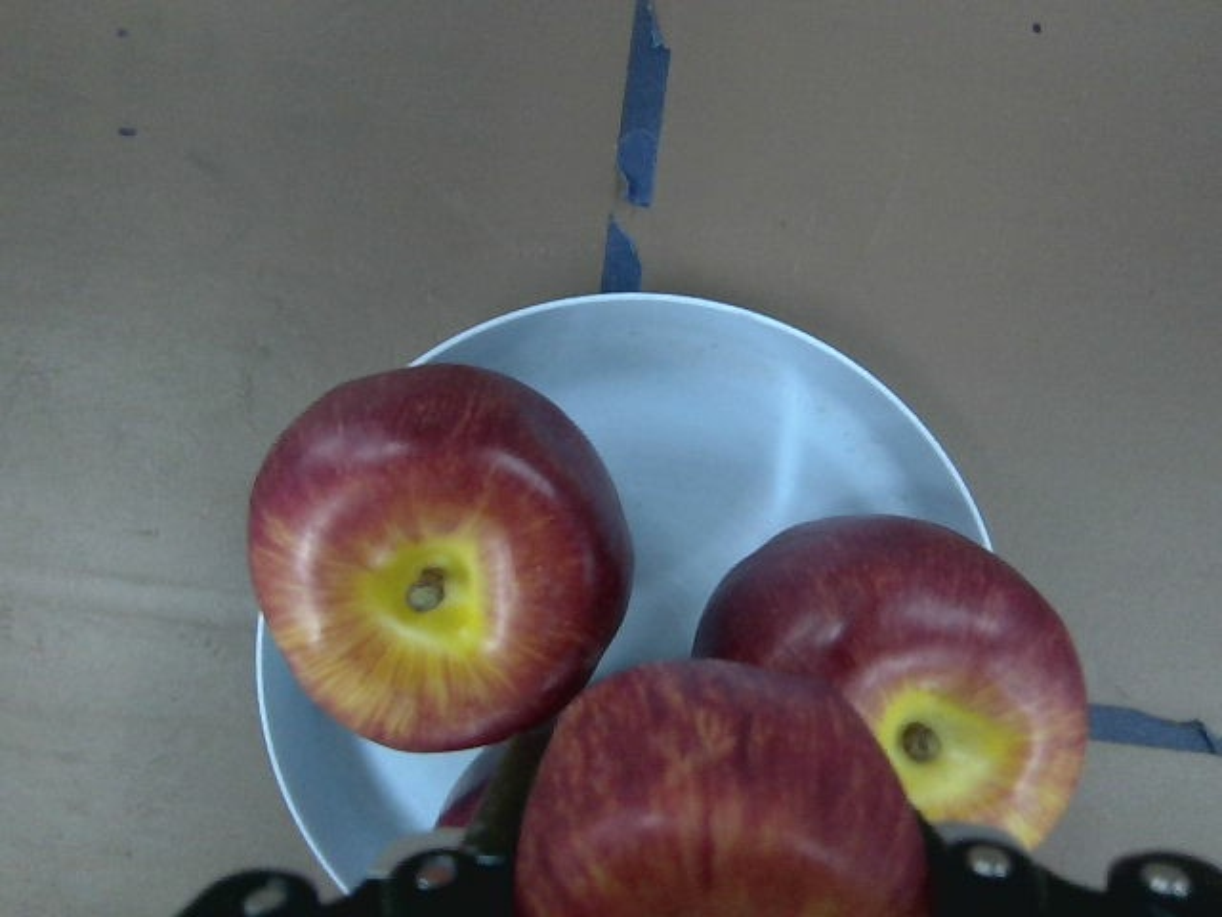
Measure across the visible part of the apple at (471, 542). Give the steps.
Actual size ≈ 7.0 cm
Endpoints: (266, 618), (616, 490)
Size in pixels = √((616 - 266)² + (618 - 490)²) = 373 px
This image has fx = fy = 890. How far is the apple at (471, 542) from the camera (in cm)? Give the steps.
Depth = focal length · actual size / size in pixels = 890 · 7.0 / 373 = 16.7 cm
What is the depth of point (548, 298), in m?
0.23
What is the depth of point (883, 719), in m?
0.17
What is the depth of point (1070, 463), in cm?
23.0
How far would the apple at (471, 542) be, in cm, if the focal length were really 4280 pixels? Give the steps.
Depth = focal length · actual size / size in pixels = 4280 · 7.0 / 373 = 80.3 cm
